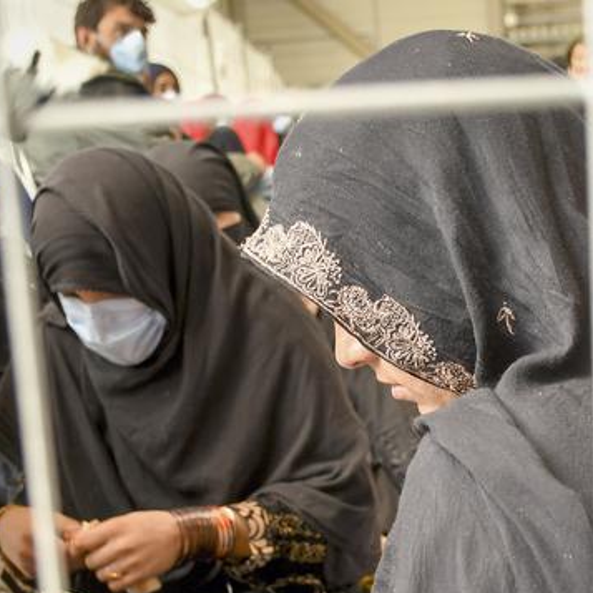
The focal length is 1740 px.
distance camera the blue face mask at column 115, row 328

224 cm

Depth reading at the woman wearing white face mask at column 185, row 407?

229 cm

